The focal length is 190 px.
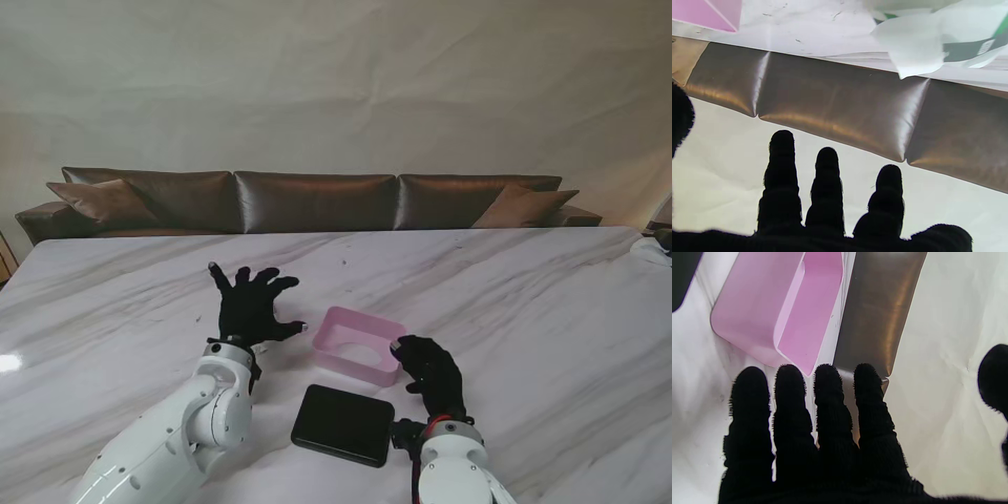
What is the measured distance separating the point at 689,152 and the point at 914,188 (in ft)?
2.025

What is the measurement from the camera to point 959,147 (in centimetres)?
42.5

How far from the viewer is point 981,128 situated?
1.377 feet

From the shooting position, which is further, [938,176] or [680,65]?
[680,65]

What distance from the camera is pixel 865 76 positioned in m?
0.450

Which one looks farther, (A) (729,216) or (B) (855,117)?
(A) (729,216)

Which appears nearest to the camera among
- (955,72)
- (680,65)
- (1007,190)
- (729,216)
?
(955,72)

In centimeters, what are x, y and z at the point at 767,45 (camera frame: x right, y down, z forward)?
(-17.3, -19.1, 44.3)

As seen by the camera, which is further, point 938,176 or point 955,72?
point 938,176

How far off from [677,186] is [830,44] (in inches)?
23.80

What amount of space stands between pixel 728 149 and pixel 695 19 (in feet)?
1.367

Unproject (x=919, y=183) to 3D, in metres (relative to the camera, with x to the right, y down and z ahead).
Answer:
(0.173, 0.126, 0.436)

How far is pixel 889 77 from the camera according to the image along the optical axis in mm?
443

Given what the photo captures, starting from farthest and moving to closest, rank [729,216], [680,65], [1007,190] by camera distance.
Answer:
1. [680,65]
2. [729,216]
3. [1007,190]

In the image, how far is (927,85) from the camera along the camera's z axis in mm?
432

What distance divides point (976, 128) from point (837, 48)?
1.073 feet

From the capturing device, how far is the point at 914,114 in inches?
17.19

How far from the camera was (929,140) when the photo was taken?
0.433 metres

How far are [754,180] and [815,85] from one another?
0.298 m

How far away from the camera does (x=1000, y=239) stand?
41.6cm

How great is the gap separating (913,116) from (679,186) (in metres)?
0.679

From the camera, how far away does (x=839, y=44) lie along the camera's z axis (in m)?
0.330

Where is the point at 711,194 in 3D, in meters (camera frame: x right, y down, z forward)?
(-0.369, 0.197, 0.507)
